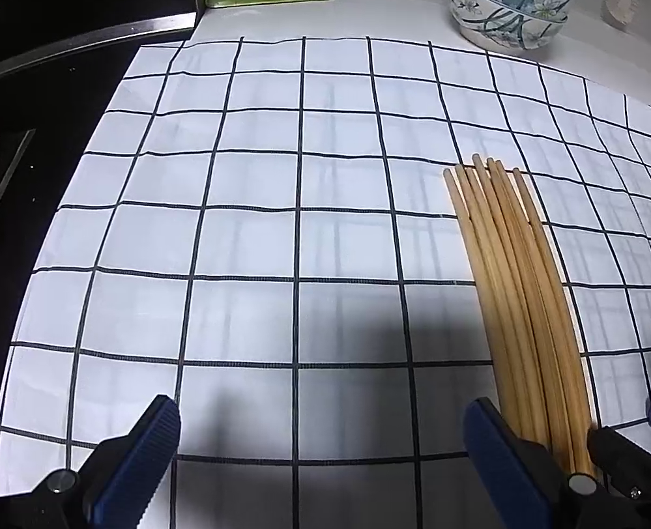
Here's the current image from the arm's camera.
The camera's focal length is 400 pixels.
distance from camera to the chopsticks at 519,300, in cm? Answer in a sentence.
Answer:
In this image, the depth of the chopsticks at 519,300 is roughly 17.8 cm.
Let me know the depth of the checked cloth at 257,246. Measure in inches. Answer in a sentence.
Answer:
The checked cloth at 257,246 has a depth from the camera of 7.3 in.
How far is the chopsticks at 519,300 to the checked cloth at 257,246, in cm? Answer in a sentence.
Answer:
The straight-line distance between the chopsticks at 519,300 and the checked cloth at 257,246 is 12.8 cm.
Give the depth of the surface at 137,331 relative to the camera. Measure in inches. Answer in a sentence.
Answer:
The surface at 137,331 has a depth from the camera of 6.2 in.
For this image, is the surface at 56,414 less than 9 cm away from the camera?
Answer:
No.
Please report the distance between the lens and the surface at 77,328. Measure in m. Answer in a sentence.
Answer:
The surface at 77,328 sits 0.153 m from the camera.
